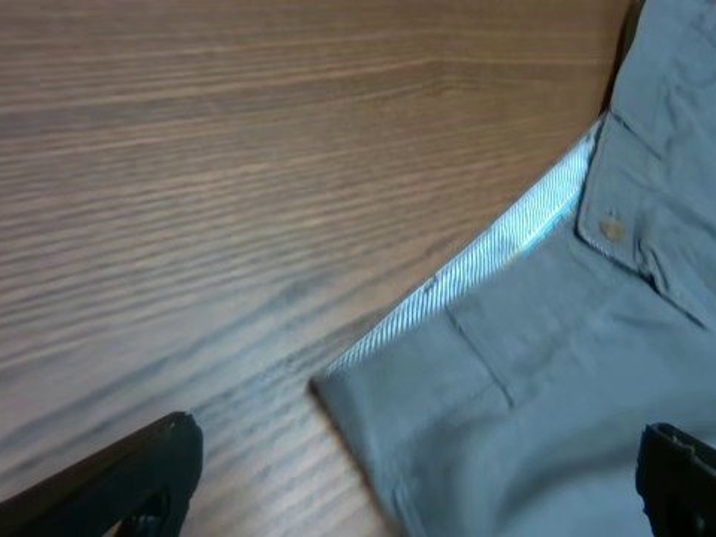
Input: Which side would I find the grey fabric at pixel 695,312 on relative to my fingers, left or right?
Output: Relative to my fingers, the grey fabric at pixel 695,312 is on my right.
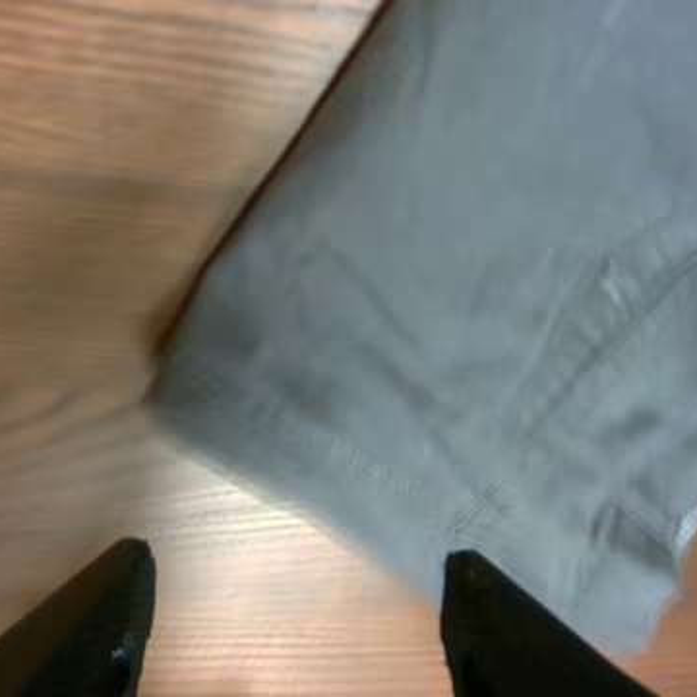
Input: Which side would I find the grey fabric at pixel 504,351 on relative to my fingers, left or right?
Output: Relative to my fingers, the grey fabric at pixel 504,351 is on my right.
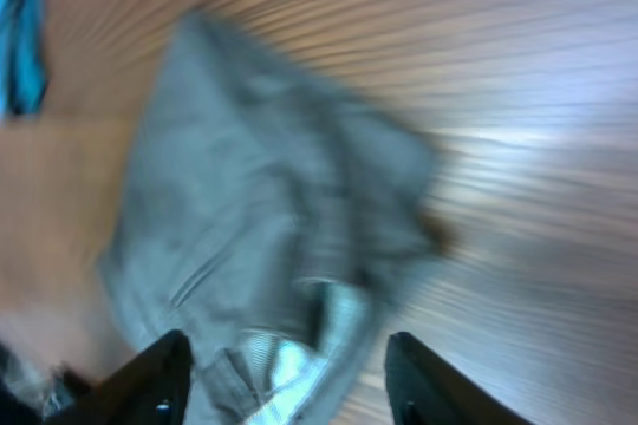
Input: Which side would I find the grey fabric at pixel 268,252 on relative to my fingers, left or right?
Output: Relative to my fingers, the grey fabric at pixel 268,252 is on my left.
